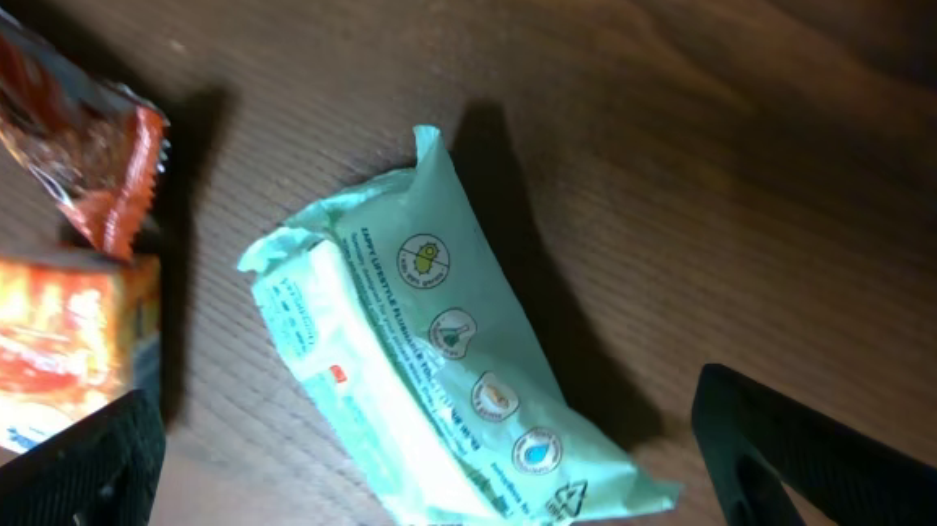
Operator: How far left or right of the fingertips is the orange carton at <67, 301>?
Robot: Left by 10.7 centimetres
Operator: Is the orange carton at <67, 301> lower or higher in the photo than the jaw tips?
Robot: Higher
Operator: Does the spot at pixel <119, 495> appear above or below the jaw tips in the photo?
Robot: Below
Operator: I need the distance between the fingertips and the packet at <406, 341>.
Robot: 3.2 centimetres
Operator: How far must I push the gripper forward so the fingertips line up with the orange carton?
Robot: 6.5 centimetres
